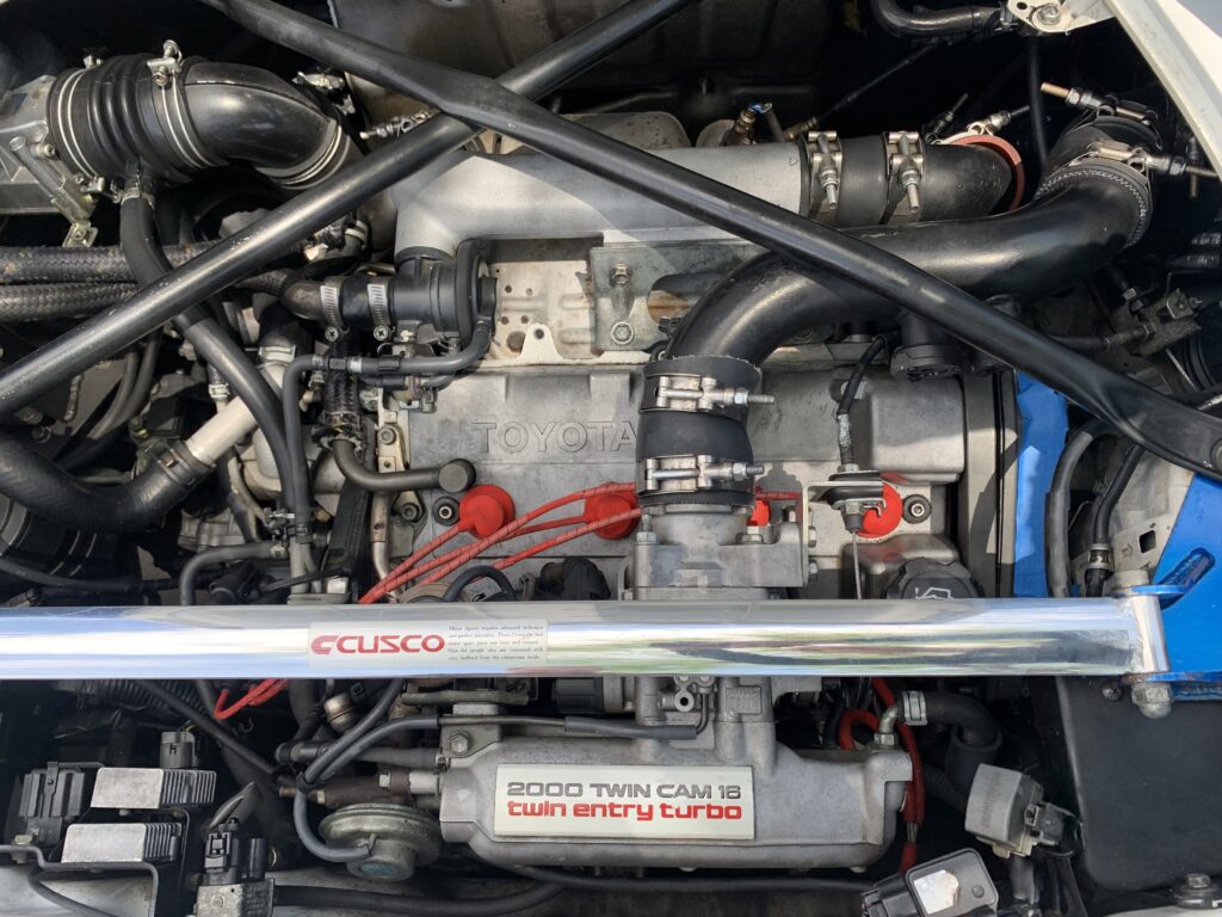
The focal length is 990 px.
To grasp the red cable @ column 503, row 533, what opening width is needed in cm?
0.8
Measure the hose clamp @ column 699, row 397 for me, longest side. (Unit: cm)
8.5
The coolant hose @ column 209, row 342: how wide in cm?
2.4
